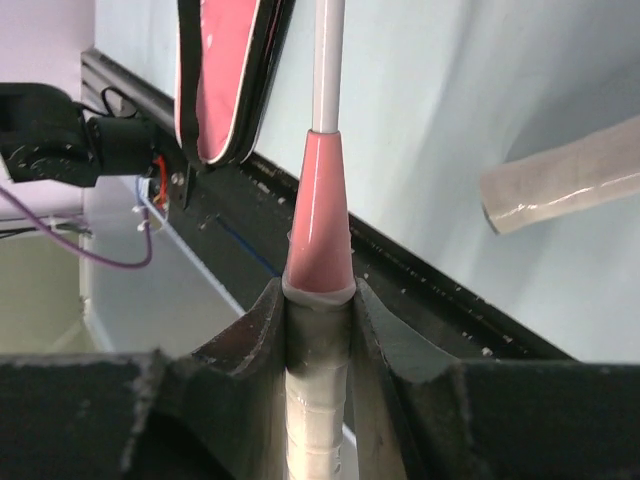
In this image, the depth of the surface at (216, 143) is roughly 32.1cm.
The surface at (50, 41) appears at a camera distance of 58.6cm.
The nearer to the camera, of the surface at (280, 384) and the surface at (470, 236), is the surface at (280, 384).
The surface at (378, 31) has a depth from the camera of 22.2cm.
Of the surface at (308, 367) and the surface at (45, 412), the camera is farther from the surface at (308, 367).
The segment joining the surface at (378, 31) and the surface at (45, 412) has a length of 23.9cm.
